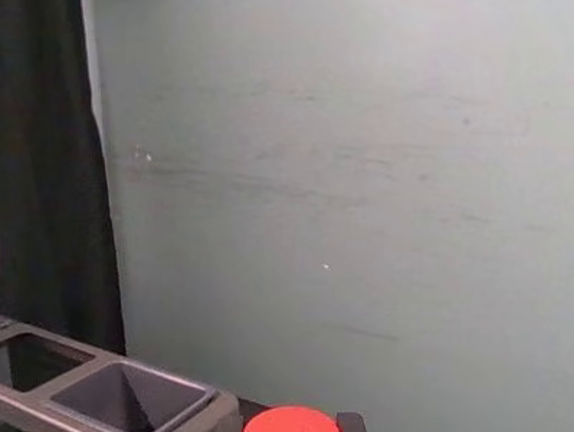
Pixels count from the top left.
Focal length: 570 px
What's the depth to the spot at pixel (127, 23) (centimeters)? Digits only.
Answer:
88.5
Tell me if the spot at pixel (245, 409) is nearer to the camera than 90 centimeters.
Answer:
Yes
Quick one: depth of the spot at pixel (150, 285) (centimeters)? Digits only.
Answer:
99.4
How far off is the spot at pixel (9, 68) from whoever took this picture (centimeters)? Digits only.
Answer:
85.4
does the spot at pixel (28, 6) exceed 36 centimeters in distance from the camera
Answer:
Yes
